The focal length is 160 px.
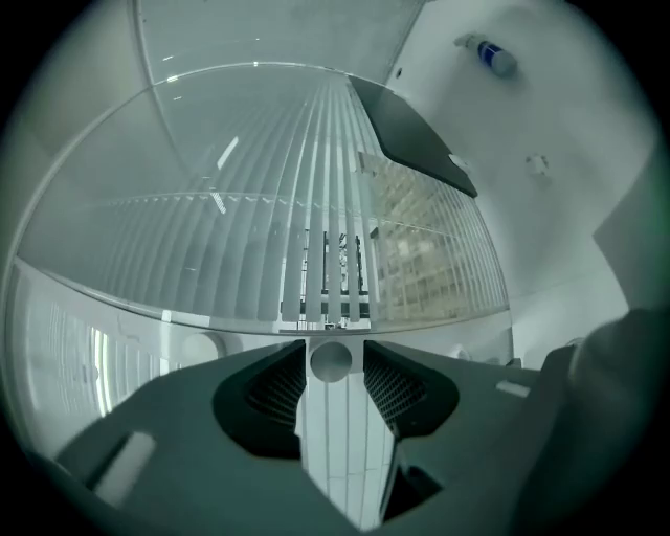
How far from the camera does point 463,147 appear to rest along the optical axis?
10.29 inches

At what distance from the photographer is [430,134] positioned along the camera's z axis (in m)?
0.30

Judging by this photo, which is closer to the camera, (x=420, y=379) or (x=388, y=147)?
(x=420, y=379)

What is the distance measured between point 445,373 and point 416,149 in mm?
333

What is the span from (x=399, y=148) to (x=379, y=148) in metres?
0.04

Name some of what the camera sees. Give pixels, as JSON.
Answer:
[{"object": "small round grey knob", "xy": [331, 360]}]

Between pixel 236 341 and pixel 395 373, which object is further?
pixel 236 341

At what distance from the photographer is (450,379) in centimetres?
4.2

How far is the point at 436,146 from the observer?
275mm

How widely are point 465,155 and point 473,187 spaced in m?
0.09

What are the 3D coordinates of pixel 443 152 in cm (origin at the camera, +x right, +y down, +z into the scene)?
(24.7, -26.0, 27.2)

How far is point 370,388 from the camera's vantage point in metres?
0.09

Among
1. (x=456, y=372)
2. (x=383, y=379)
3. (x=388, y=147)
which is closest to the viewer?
(x=456, y=372)

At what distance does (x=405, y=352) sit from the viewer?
2.77 inches

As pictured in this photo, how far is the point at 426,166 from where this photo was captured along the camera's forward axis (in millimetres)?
214

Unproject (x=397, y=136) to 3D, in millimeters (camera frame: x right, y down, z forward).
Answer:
(115, -239, 232)

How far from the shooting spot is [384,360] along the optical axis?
0.07 meters
